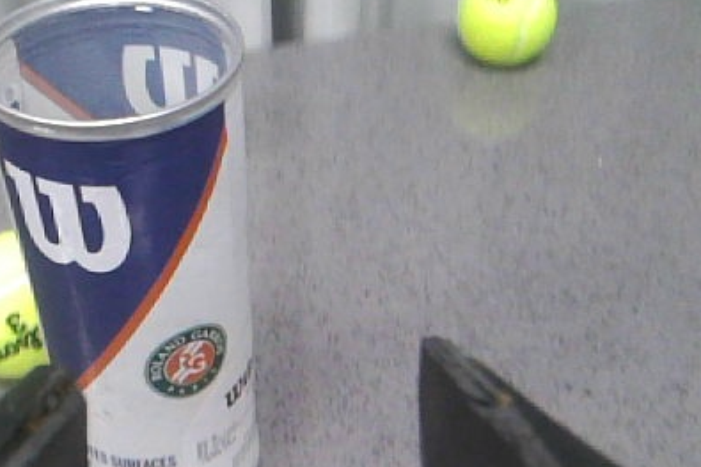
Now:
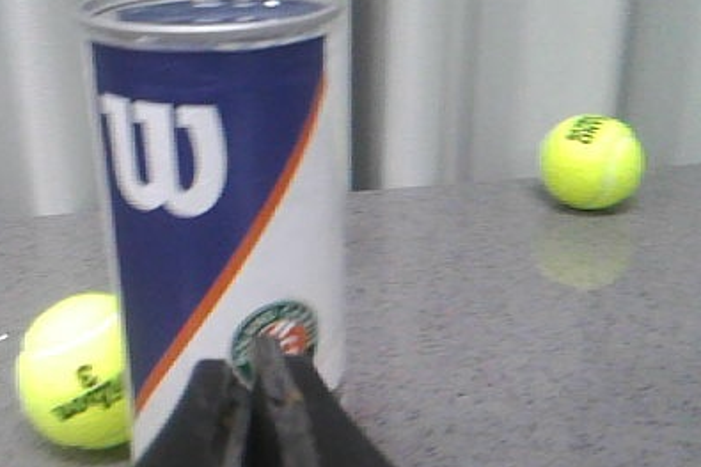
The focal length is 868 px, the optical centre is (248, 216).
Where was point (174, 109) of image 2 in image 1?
[77, 188]
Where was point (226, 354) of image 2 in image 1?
[141, 373]
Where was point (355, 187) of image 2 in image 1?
[276, 38]
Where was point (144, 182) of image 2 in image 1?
[54, 241]
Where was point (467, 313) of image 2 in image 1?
[379, 198]
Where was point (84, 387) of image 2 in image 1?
[14, 334]
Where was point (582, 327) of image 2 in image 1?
[483, 210]
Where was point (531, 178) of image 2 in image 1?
[450, 23]
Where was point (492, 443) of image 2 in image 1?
[394, 343]
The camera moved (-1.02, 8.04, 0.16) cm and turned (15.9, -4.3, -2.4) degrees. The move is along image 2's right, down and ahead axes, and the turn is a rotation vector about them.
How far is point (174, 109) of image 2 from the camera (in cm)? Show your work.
Same point in image 1: (77, 188)
Lens distortion: small
Without the rotation = (77, 188) rotated by (-15.9, 4.3, 2.4) degrees = (136, 426)
Disparity in y = 426 - 109 = 317 px
Pixels from centre = 426 - 216 = 210 px
Depth = (focal length × move down - pixels from centre × move ahead) / disparity = (868 × 8.04 - 210 × 0.16) / 317 = (6978.72 - 33.6) / 317 = 6945.12 / 317 = 21.9 cm
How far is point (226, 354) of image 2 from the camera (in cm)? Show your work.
Same point in image 1: (141, 373)
Lens distortion: small
Without the rotation = (141, 373) rotated by (-15.9, 4.3, 2.4) degrees = (188, 636)
Disparity in y = 636 - 354 = 282 px
Pixels from centre = 636 - 216 = 420 px
Depth = (focal length × move down - pixels from centre × move ahead) / disparity = (868 × 8.04 - 420 × 0.16) / 282 = (6978.72 - 67.2) / 282 = 6911.52 / 282 = 24.5 cm
